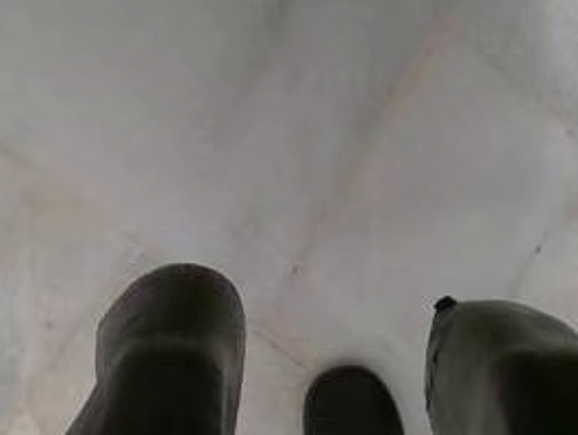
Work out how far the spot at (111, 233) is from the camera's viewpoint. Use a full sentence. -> The depth of the spot at (111, 233) is 62.5 centimeters.
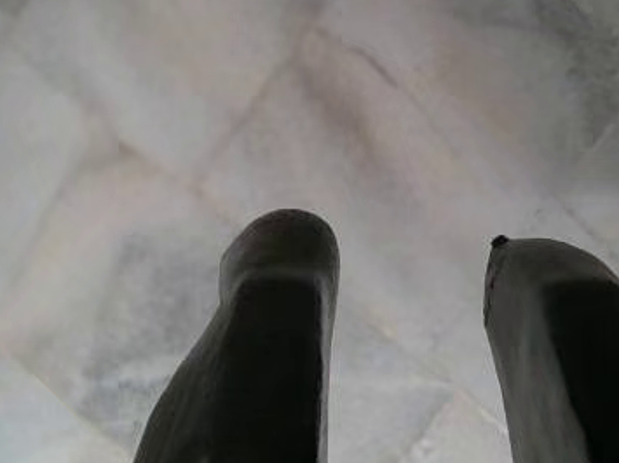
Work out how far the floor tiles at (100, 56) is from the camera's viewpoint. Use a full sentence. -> The depth of the floor tiles at (100, 56) is 70.8 centimeters.
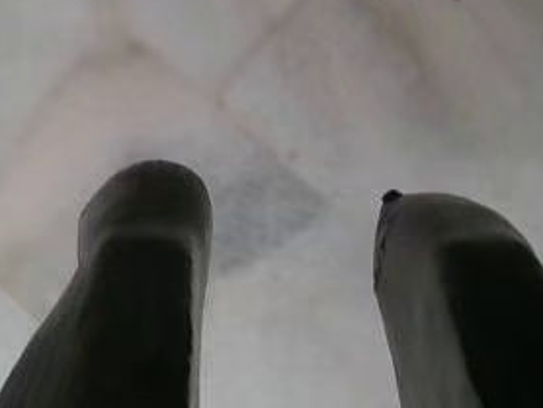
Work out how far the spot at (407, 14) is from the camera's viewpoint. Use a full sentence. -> The depth of the spot at (407, 14) is 64.8 centimeters.
